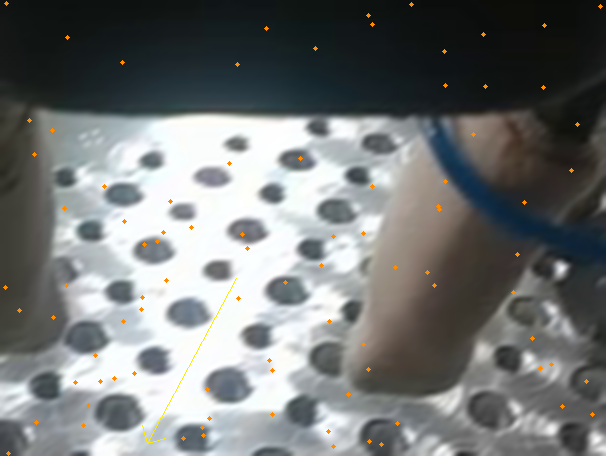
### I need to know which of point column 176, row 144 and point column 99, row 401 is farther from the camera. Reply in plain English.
Depth comparison of point column 176, row 144 and point column 99, row 401: the farther is point column 176, row 144.

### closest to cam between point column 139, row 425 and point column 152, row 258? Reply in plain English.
Of the two, point column 139, row 425 and point column 152, row 258, the one nearest the camera is point column 139, row 425.

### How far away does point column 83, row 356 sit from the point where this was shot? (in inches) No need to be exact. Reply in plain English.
Point column 83, row 356 lies at roughly 9 inches from the camera.

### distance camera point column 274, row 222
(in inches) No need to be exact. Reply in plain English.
In camera coordinates, point column 274, row 222 has a depth of 10 inches.

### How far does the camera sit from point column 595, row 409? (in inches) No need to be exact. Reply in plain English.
The camera depth at point column 595, row 409 is 9 inches.

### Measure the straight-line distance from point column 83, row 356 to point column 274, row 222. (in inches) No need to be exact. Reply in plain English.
The distance from point column 83, row 356 to point column 274, row 222 is 2 inches.

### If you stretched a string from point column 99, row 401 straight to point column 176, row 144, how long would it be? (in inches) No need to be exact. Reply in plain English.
Straight-line distance, point column 99, row 401 to point column 176, row 144: 3 inches.

